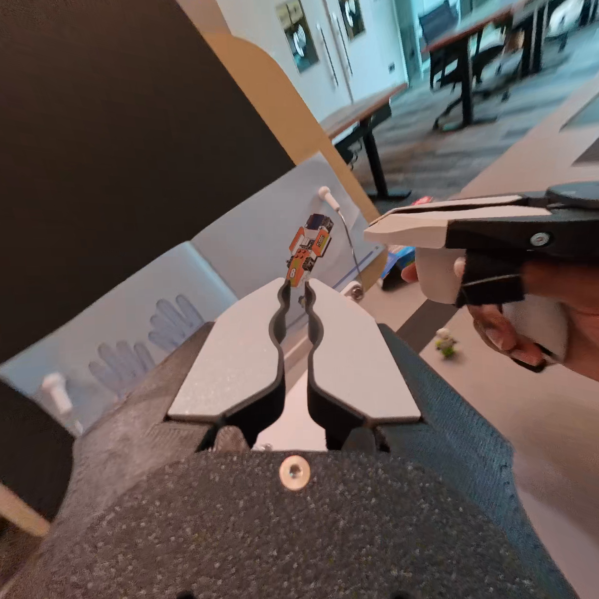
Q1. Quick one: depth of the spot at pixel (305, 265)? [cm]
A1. The spot at pixel (305, 265) sits about 20.4 cm away.

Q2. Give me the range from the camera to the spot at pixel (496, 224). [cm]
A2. I'd say 11.7 cm.

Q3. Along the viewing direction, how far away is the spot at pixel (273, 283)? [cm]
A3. 11.9 cm or so.

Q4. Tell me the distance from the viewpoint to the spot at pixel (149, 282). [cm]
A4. The depth is 16.9 cm.

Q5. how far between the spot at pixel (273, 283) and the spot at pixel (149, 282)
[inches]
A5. About 4.0 in apart.

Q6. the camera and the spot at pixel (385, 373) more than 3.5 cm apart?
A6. yes

